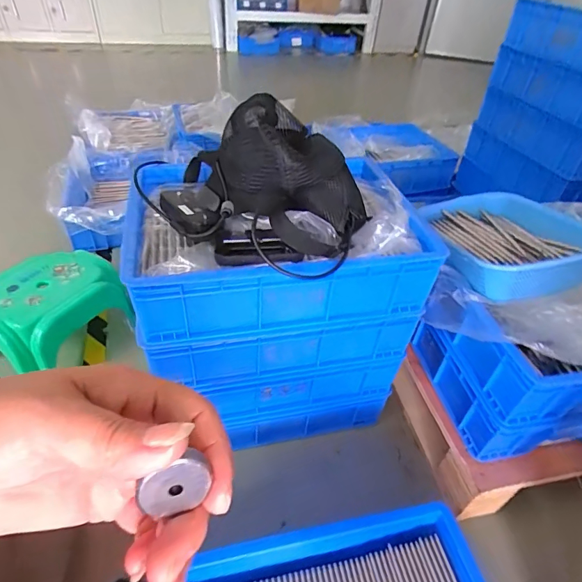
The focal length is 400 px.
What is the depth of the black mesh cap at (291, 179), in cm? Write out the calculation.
Endpoints: (225, 128), (358, 231)
Real size: about 23.1 cm
Apparent size = sqrt((358 - 225)^2 + (231 - 128)^2) = 168 px
Depth = focal length * real size / apparent size = 400 * 23.1 / 168 = 55.0 cm
